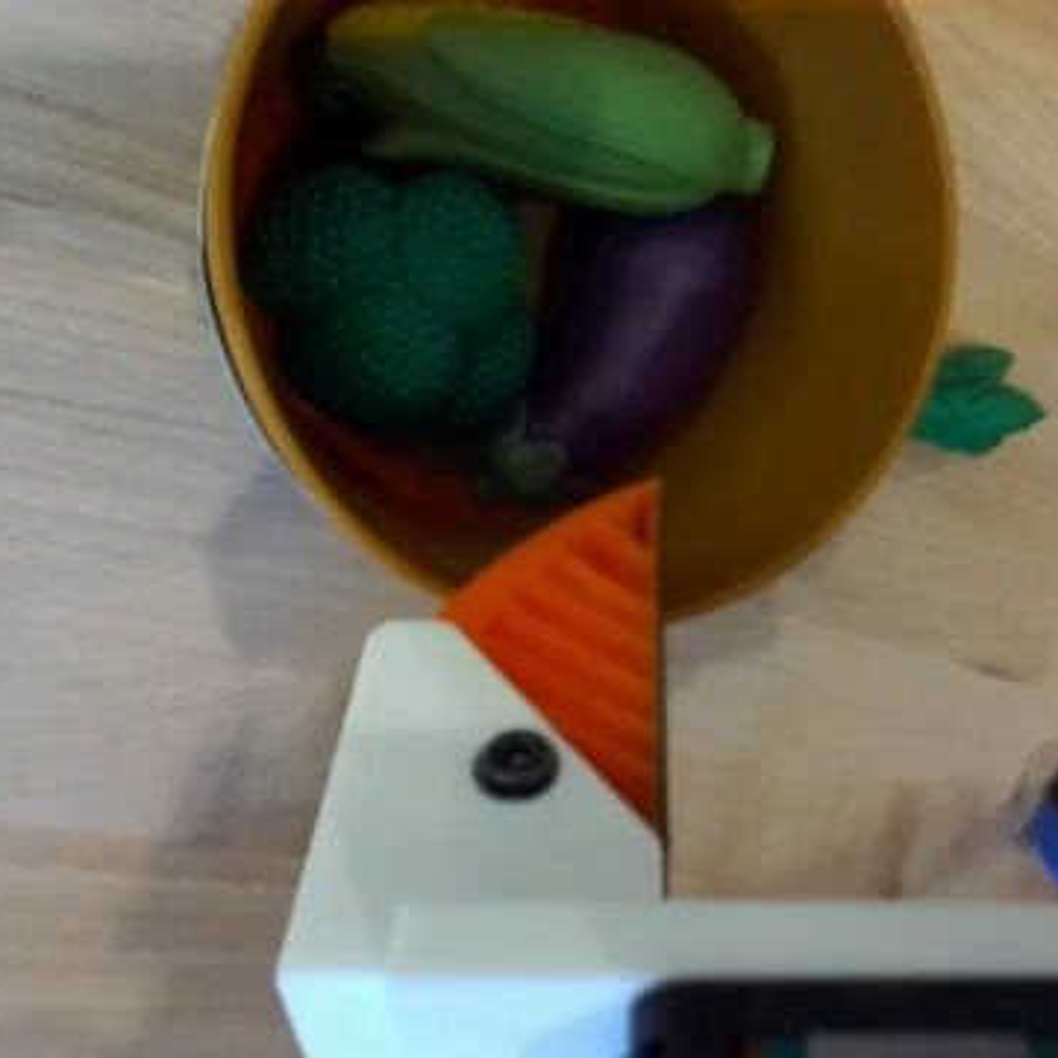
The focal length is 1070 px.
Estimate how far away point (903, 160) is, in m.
0.215
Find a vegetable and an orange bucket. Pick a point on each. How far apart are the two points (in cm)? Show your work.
Vegetable: pixel (650, 274), depth ~ 24.0 cm
Orange bucket: pixel (780, 451), depth ~ 23.9 cm
Offset in the image plane ~ 4.9 cm
Depth offset = 24.0 - 23.9 = 0.1 cm
Straight-line distance = sqrt(offset in the image plane**2 + depth offset**2) = sqrt(4.9**2 + 0.1**2) = 4.9 cm
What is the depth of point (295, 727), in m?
0.268
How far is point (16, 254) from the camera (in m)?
0.226
